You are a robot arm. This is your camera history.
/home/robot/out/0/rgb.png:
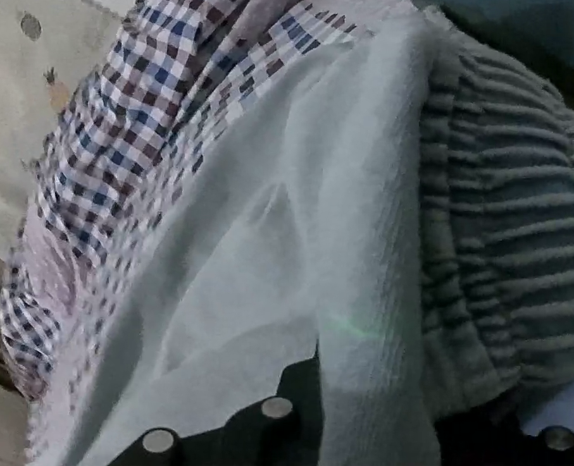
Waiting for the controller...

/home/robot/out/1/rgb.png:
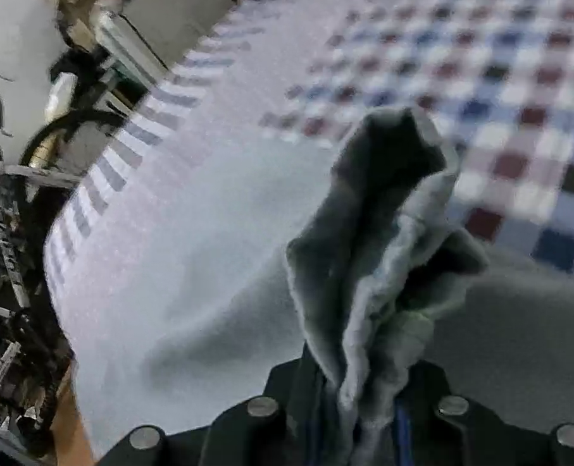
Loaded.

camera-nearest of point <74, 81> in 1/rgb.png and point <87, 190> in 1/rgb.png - point <87, 190> in 1/rgb.png
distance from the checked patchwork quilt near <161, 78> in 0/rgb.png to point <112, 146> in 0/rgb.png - 7 inches
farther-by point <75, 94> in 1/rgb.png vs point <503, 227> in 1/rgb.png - 49 inches
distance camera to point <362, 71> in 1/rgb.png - 15 inches
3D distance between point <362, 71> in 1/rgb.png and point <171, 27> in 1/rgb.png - 41 inches
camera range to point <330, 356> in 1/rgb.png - 3 inches
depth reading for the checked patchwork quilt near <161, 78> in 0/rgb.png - 25 inches
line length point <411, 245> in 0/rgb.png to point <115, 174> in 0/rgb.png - 30 inches
